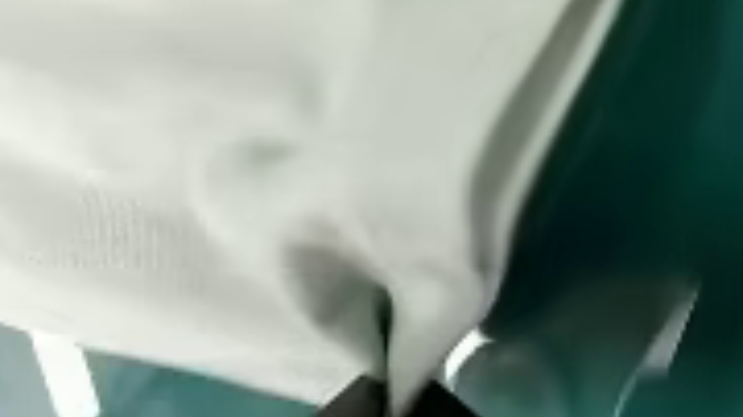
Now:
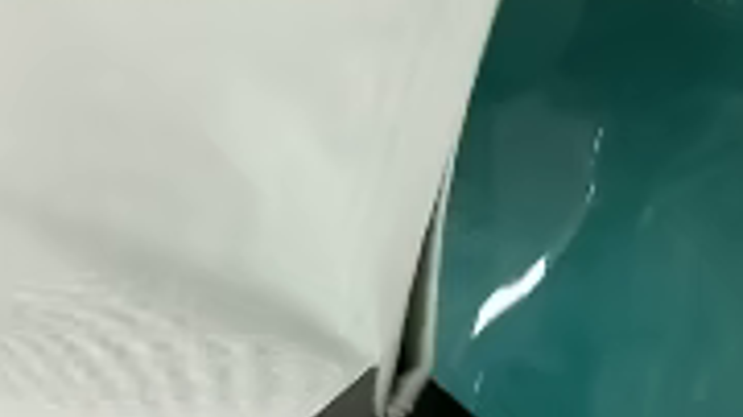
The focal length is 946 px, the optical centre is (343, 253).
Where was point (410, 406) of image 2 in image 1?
on the gripper
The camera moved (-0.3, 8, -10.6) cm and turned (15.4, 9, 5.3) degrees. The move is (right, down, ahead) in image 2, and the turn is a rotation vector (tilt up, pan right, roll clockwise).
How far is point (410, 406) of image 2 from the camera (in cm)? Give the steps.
Same point in image 1: it moves with the camera, so can't triangulate
Depth by eye ≈ 14.8 cm
